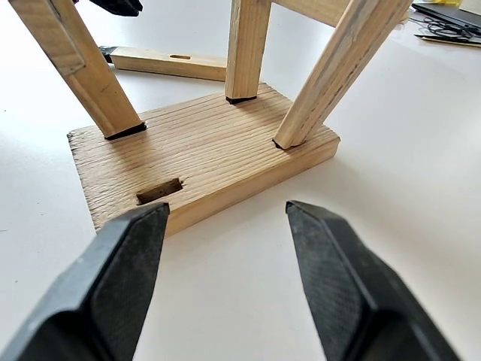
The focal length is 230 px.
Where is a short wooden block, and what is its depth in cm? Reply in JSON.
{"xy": [206, 153], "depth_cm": 19.4}
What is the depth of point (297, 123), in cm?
17.6
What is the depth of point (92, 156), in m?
0.187
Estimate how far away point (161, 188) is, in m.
0.172
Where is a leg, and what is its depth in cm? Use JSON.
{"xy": [323, 93], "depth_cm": 15.1}
